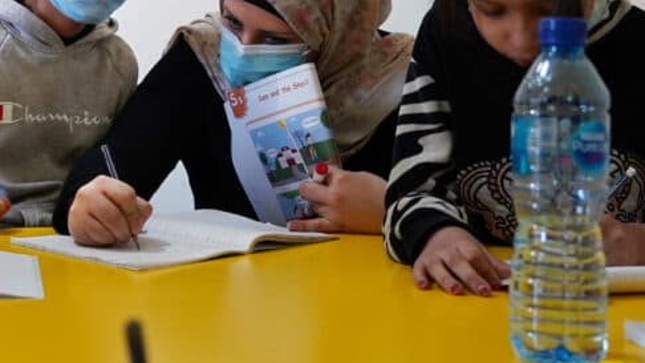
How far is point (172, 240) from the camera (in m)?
1.264
